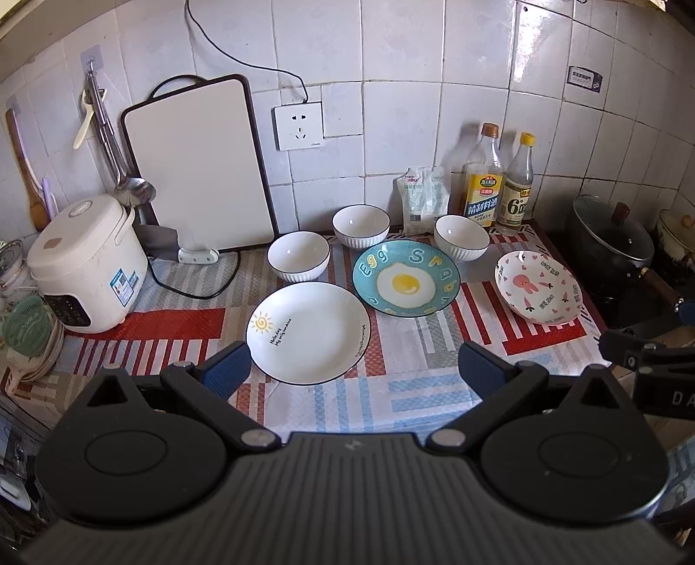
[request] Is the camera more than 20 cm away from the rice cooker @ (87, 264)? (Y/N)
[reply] Y
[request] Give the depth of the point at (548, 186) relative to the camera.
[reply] approximately 69.9 cm
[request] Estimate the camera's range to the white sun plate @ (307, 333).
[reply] approximately 53.7 cm
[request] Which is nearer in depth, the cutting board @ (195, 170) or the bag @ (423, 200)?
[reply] the cutting board
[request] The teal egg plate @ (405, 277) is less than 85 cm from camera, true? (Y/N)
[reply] Y
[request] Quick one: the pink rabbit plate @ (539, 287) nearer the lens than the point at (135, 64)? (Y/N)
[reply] N
